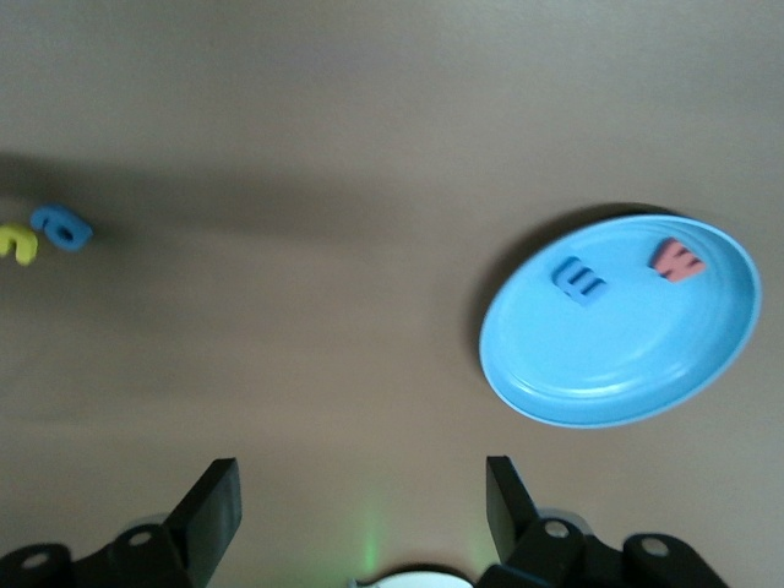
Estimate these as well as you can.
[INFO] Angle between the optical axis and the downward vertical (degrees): 34 deg
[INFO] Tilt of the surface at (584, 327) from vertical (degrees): 89 deg
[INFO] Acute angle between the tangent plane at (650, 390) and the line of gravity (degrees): 56 deg
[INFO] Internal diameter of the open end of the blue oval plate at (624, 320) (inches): 7.4 inches
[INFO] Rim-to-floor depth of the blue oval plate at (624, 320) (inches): 0.9 inches
